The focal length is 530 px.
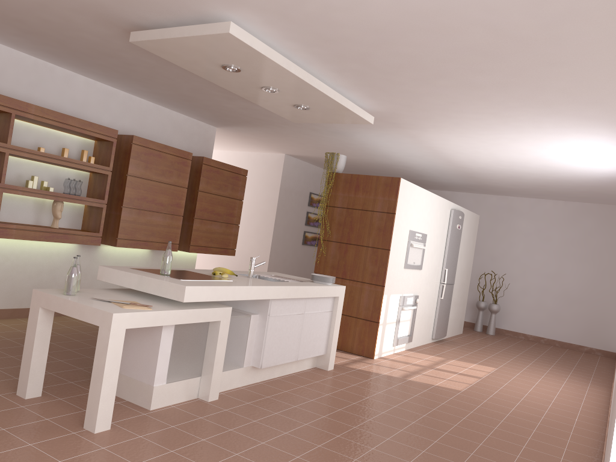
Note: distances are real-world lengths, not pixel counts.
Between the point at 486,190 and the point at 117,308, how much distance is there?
25.7ft

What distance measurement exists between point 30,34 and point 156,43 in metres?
1.45

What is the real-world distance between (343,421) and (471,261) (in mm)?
5888

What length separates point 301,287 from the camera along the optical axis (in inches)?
173

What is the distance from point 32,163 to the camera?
16.6 feet

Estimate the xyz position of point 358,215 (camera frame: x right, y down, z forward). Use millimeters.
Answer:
(574, -173, 6029)

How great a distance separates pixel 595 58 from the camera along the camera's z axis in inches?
124

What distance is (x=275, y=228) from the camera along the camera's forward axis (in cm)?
873

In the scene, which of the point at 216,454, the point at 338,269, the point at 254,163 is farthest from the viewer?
the point at 254,163

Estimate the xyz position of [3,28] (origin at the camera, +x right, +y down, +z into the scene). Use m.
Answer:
(-2.45, -1.63, 4.29)

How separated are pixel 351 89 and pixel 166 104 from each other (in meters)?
2.70

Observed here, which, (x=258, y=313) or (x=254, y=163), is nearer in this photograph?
(x=258, y=313)

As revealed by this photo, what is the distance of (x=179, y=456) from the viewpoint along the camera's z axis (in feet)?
8.90

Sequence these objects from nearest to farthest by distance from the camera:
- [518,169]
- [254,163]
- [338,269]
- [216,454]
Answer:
[216,454]
[338,269]
[518,169]
[254,163]

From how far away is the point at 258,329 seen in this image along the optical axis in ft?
13.6

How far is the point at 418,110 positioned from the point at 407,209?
150cm

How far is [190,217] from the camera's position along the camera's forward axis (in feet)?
21.7

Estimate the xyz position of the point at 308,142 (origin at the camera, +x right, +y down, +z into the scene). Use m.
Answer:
(0.01, -1.22, 7.37)

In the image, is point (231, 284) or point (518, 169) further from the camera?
point (518, 169)

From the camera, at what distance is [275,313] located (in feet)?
13.7

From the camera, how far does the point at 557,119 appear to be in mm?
4487

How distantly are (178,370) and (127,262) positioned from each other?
3.12 meters

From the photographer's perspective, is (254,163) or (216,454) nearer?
(216,454)
